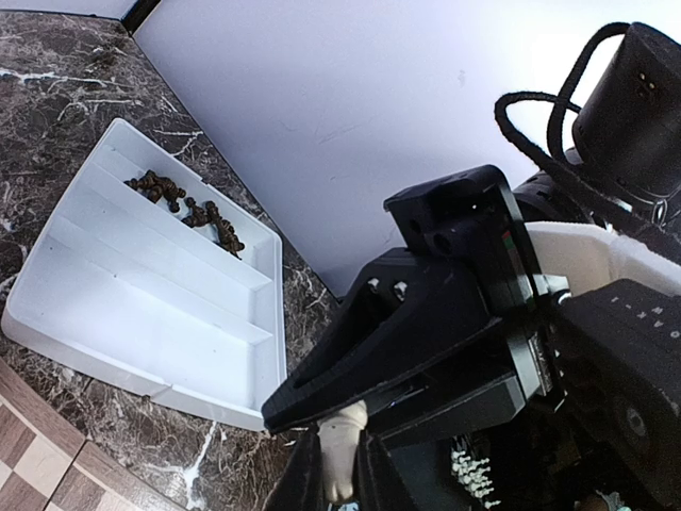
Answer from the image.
From where the picture was taken, the spot at pixel (x=204, y=112) is about 0.619 m away.
The front-to-back separation from the spot at pixel (x=40, y=423) back to the spot at pixel (x=462, y=22) is 0.316 m.
The direct distance between the spot at pixel (x=295, y=360) and the spot at pixel (x=345, y=131) works out to 0.379 m.
The camera is separated from the spot at pixel (x=295, y=360) by 0.465 m.
In this image, the depth of the spot at pixel (x=367, y=79) is roughly 0.554 m.
Between the spot at pixel (x=161, y=371) and the spot at pixel (x=345, y=131), the one that comes first in depth is the spot at pixel (x=161, y=371).
Between the spot at pixel (x=462, y=22) and the spot at pixel (x=161, y=371), the distance is 0.632 m.
